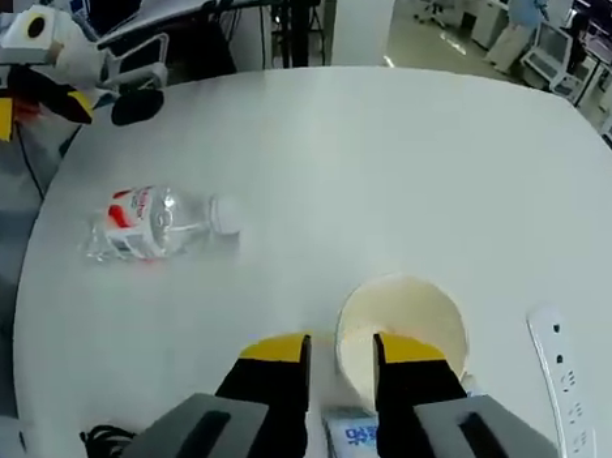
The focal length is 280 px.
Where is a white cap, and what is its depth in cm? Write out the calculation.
Position in the image: (223, 213)
Endpoints: (225, 197), (225, 234)
Apparent size = 234 − 197 = 37 px
Real size ≈ 2.8 cm
Distance from the camera = focal length × real size / apparent size = 280 × 2.8 / 37 = 21.2 cm
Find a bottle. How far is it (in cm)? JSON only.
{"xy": [148, 222], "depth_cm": 17.1}
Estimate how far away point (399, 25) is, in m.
2.993
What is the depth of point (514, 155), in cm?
33.9
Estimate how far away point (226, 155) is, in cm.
28.6
